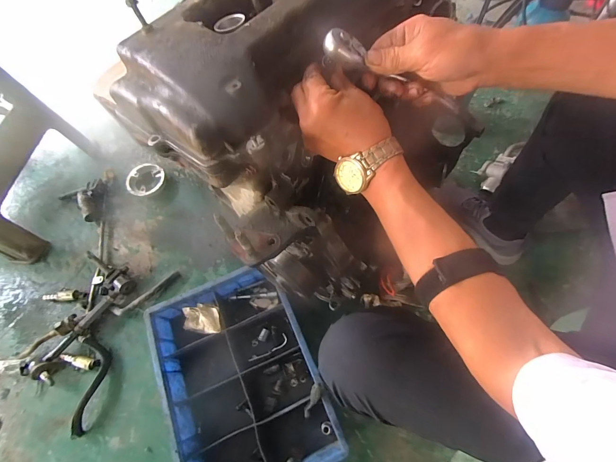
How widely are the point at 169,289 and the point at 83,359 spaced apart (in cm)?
24.1

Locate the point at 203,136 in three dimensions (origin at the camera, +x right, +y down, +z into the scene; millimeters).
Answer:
(-95, -86, 275)

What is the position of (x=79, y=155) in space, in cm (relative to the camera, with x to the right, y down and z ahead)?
(-76.0, -25.1, 101.1)

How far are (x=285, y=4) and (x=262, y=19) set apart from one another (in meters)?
0.030

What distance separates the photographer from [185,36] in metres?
0.302

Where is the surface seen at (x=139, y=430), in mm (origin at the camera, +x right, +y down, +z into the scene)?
(-380, 448, 684)

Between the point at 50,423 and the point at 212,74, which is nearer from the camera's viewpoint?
the point at 212,74

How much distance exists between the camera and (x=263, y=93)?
0.297 meters

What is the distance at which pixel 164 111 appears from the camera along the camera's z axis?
28.7 cm

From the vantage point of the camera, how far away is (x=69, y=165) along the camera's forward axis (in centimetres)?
100.4

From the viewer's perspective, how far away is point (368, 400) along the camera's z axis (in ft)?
1.040

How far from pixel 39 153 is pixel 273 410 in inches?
44.08

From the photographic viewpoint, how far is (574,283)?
2.462 feet

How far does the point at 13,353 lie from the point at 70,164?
586 mm

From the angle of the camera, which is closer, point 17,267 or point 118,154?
point 17,267

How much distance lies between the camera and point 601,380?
0.178 m

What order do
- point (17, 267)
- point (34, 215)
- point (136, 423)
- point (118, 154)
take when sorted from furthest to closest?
point (118, 154)
point (34, 215)
point (17, 267)
point (136, 423)

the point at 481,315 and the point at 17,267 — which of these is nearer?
the point at 481,315

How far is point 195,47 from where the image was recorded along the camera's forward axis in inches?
11.56

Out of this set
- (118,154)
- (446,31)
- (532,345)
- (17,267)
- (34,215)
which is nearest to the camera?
(532,345)

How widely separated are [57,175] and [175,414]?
0.857m

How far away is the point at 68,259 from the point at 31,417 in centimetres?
38.6

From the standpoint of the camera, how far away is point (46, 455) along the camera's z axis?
2.174ft
